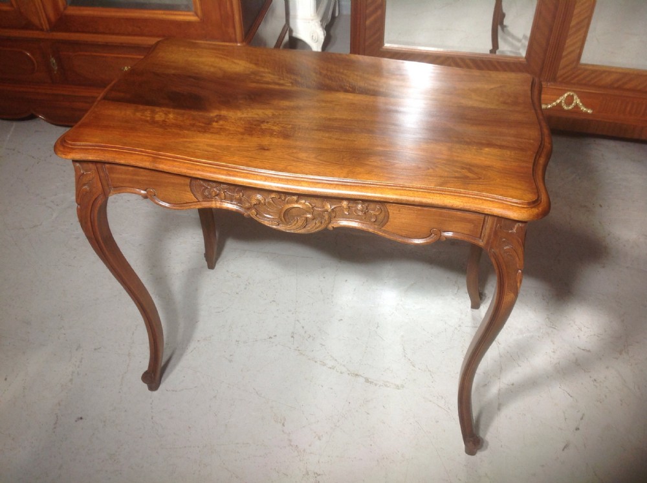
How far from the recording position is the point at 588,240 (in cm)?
205

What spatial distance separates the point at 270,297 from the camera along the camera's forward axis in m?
1.85

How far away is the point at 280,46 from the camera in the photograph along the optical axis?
277 cm

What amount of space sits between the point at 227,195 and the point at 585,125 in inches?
72.0

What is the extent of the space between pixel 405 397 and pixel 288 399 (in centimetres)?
32

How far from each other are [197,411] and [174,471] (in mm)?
169

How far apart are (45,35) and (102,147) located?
4.76 feet

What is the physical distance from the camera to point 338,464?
1438mm

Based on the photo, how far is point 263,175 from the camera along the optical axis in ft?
3.61

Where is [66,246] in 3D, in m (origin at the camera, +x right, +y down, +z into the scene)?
(-0.92, 0.02, 2.05)

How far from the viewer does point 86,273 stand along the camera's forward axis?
6.37 ft

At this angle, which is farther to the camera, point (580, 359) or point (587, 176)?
point (587, 176)

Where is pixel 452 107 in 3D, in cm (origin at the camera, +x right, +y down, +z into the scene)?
(29, -30, 130)

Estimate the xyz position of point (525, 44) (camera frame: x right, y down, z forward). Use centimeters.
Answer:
(81, -79, 231)

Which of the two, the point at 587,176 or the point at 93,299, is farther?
the point at 587,176

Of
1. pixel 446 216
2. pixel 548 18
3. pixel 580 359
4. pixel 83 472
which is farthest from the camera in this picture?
pixel 548 18

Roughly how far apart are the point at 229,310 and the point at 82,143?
0.79m

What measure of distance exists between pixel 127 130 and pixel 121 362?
0.77 metres

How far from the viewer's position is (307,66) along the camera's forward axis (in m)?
1.46

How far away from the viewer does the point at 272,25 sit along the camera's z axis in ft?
8.48

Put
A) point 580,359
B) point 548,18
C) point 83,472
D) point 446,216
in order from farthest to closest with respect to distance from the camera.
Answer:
point 548,18 > point 580,359 > point 83,472 > point 446,216

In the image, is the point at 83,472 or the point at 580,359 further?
the point at 580,359

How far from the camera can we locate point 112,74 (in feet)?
7.72
